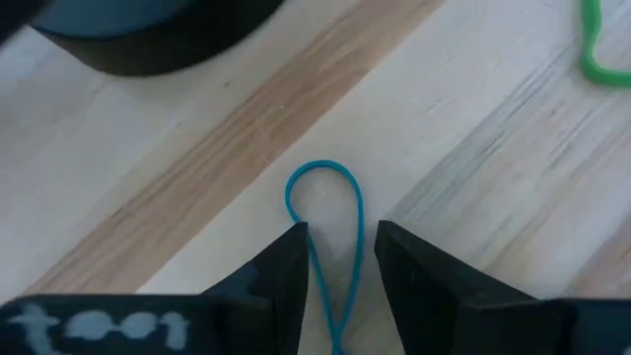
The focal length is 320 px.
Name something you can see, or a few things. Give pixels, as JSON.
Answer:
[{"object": "blue band", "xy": [325, 222]}]

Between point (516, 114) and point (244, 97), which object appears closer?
point (516, 114)

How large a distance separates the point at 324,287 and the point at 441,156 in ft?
0.180

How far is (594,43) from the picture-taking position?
95 millimetres

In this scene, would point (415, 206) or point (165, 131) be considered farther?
point (165, 131)

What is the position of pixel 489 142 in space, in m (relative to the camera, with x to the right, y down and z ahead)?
(0.053, -0.012, 0.097)

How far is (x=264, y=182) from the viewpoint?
4.34 inches

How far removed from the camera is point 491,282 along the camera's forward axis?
0.065m

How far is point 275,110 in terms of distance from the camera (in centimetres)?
11.4

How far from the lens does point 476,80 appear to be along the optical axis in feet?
0.332

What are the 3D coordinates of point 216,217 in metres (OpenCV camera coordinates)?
(-0.035, 0.013, 0.112)

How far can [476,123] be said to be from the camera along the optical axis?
9.9cm

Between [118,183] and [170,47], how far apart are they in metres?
0.055

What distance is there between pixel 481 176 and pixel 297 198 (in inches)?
2.28

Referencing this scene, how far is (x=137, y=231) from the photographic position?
11.7 centimetres

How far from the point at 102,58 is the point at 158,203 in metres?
0.061

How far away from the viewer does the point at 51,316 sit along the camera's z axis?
3.4 cm

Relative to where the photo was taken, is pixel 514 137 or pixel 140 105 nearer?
pixel 514 137
